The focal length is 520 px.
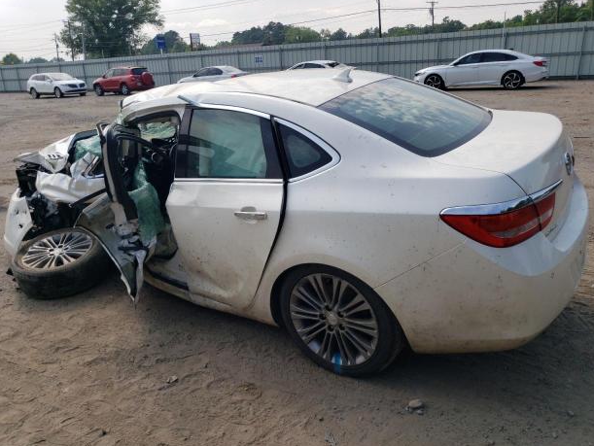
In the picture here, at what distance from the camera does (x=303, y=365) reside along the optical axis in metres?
3.15

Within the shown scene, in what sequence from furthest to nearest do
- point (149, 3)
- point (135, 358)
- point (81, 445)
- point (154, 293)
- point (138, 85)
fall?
1. point (149, 3)
2. point (138, 85)
3. point (154, 293)
4. point (135, 358)
5. point (81, 445)

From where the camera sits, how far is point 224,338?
3508mm

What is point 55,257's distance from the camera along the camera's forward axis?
4.31 m

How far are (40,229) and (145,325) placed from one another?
61.4 inches

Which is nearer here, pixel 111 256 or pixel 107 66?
pixel 111 256

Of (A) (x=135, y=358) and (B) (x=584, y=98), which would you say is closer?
(A) (x=135, y=358)

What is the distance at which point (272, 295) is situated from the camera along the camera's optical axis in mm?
3066

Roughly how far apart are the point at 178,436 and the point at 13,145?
42.0 ft

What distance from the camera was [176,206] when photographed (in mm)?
3265

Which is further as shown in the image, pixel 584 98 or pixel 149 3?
pixel 149 3

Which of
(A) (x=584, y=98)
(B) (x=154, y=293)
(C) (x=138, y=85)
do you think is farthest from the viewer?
(C) (x=138, y=85)

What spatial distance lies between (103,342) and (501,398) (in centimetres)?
256

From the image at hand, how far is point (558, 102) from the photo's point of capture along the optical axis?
1458cm

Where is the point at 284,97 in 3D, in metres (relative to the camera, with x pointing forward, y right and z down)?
(3.08, -0.08, -0.75)

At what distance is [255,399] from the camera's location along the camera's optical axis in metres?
2.90

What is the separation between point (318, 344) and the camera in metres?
3.07

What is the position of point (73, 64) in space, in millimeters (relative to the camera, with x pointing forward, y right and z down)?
(39735, -17182, -12172)

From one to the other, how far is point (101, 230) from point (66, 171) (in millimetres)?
1102

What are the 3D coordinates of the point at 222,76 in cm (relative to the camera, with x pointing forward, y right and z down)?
(2354, -340, -667)

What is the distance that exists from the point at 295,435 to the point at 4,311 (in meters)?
2.80

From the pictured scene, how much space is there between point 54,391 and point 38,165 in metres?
2.36

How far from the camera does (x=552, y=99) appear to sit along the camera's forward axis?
1541cm
